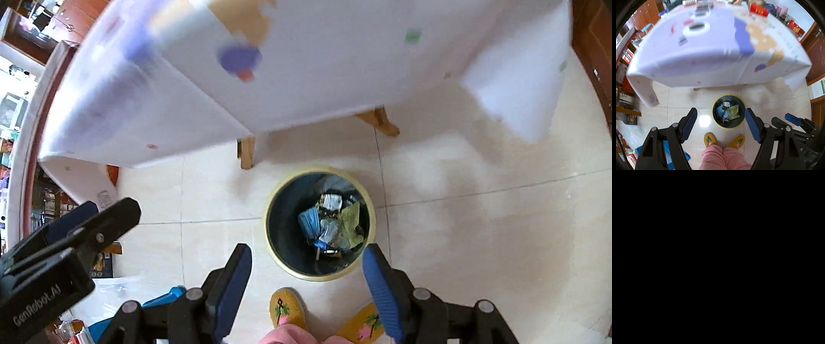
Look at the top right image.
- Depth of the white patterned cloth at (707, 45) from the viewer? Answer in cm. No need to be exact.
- 12cm
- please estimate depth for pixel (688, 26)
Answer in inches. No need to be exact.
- 6in
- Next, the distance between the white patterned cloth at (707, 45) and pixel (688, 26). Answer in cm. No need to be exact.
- 11cm
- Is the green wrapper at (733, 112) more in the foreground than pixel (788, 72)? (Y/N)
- N
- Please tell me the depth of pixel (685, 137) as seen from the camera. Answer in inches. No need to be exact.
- 3in
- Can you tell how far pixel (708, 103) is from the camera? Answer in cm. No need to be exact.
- 74cm
